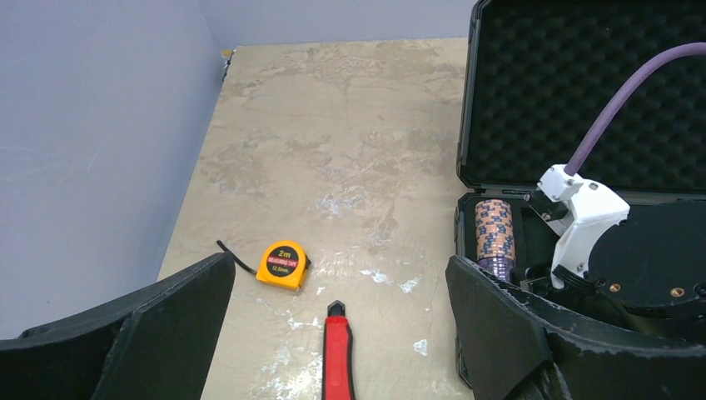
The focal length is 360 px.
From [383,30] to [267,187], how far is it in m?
0.362

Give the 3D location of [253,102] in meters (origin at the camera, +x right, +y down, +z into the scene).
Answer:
(-0.177, -0.169, 0.608)

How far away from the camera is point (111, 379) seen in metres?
0.074

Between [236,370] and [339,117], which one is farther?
[339,117]

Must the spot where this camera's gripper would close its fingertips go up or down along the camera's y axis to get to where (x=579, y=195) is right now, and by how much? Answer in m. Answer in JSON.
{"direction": "up", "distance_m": 0.028}

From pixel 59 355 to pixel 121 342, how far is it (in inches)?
0.65

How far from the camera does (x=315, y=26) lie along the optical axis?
64.9 cm

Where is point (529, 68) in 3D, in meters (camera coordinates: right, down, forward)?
(0.191, -0.148, 0.397)

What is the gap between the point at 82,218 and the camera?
0.389m

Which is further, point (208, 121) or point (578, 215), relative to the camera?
point (208, 121)

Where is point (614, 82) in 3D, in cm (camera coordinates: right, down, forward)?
(28.2, -13.1, 38.9)

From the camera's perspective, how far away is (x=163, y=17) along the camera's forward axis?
1.711 feet

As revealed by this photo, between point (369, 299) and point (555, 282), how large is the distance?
0.787 ft

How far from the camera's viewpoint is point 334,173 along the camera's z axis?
1.708ft

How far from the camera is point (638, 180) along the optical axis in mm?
412

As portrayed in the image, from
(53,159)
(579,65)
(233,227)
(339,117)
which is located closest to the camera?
(53,159)

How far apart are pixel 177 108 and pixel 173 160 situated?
8.4 centimetres

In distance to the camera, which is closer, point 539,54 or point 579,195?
point 579,195

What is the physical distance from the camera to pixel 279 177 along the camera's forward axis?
52.7cm

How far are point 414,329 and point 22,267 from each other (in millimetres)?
391

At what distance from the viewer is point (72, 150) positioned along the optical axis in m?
0.379

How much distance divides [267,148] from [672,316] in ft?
1.658

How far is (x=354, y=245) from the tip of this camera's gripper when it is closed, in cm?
31.7

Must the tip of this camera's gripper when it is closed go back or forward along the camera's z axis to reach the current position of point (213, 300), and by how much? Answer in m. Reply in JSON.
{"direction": "back", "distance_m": 0.023}

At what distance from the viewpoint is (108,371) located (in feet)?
0.239

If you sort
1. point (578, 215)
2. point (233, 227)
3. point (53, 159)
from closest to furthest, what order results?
point (578, 215) → point (53, 159) → point (233, 227)

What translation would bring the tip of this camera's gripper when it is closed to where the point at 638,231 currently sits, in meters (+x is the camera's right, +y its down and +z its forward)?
(0.143, -0.010, 0.023)
